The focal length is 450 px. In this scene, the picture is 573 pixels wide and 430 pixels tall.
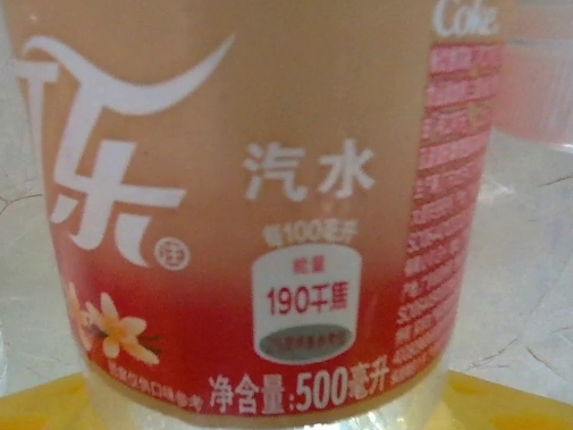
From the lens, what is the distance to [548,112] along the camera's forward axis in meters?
0.10

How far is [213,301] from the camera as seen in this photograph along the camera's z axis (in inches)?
1.70

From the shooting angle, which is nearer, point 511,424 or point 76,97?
point 76,97

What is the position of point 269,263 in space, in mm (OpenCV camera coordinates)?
(-2, 5, 42)

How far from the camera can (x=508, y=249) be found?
0.11 metres

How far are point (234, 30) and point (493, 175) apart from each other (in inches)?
3.43

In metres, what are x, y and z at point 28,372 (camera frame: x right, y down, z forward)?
(-0.072, 0.044, 0.119)

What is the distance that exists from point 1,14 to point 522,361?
0.505ft

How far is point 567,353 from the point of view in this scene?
0.13 meters

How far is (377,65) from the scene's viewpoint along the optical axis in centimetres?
3.9

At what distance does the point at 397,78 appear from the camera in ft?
0.13

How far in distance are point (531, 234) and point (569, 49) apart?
0.141 feet

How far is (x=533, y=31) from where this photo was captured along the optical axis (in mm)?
94

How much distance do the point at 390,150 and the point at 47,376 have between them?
0.12 meters

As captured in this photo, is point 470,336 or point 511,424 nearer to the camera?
point 511,424

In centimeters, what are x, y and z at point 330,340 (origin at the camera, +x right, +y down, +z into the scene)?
(0.4, 1.3, 4.6)

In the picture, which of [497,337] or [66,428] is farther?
[497,337]

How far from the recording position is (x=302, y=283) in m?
0.04

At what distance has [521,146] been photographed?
10.4 cm

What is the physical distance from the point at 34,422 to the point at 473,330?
107 millimetres

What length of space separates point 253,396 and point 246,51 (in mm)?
35

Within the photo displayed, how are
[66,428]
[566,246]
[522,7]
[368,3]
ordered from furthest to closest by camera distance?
1. [566,246]
2. [522,7]
3. [66,428]
4. [368,3]

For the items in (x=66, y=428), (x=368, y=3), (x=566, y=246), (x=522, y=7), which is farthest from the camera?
(x=566, y=246)
